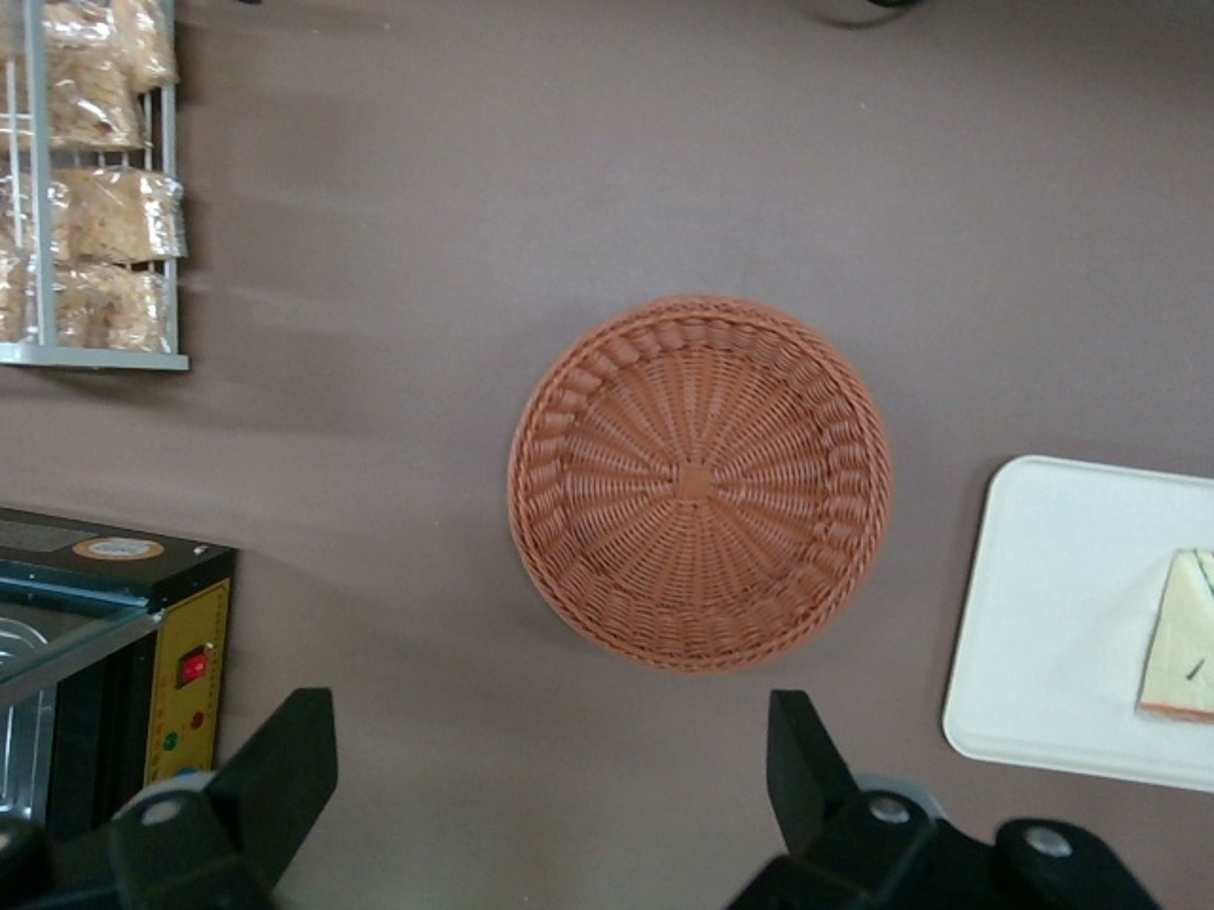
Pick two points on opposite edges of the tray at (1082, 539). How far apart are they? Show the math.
Physical span ≈ 26.6 cm
Edge pixels: (1076, 771), (1118, 467)
Span in the image = √((1118 − 1076)² + (771 − 467)²) = 307 px
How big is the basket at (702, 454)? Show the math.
Physical span ≈ 28.9 cm
Edge pixels: (614, 652), (783, 315)
Span in the image = √((783 − 614)² + (652 − 315)²) = 377 px
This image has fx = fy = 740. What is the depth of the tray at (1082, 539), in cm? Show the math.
Distance = focal length × physical span / span in the image = 740 × 26.6 / 307 = 64.1 cm
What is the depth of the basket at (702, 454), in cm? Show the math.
Distance = focal length × physical span / span in the image = 740 × 28.9 / 377 = 56.7 cm
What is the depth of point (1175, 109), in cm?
57.2
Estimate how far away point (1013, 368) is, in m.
0.60
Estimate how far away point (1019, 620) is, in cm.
62.0
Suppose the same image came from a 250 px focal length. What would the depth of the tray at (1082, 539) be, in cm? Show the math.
Distance = focal length × physical span / span in the image = 250 × 26.6 / 307 = 21.7 cm
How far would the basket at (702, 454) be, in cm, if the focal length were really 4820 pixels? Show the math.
Distance = focal length × physical span / span in the image = 4820 × 28.9 / 377 = 369.5 cm
